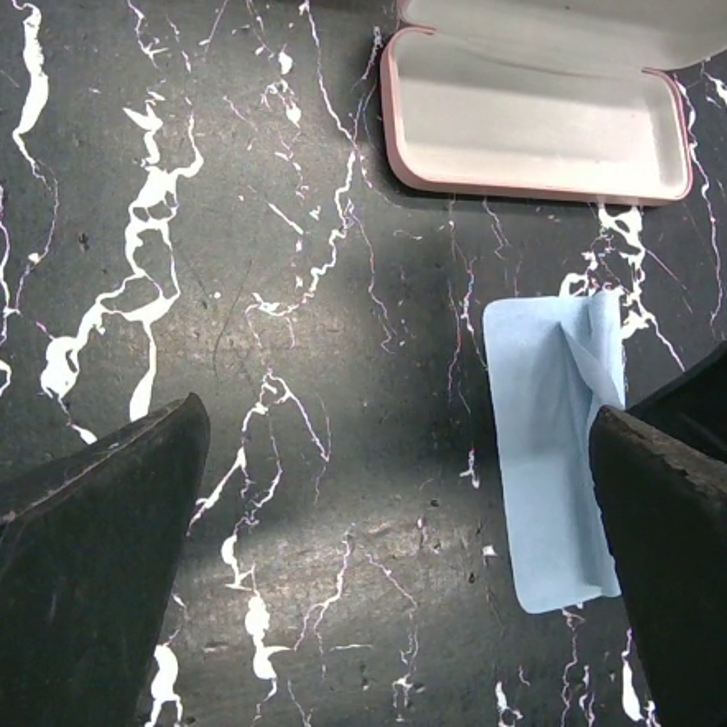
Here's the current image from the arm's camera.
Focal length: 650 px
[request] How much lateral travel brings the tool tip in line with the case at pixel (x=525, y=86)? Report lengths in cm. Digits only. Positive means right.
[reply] 6
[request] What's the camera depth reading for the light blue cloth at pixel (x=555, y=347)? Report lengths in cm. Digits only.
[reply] 30
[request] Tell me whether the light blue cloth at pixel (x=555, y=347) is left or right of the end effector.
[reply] right
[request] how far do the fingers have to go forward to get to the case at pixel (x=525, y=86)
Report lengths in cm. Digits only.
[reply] 21
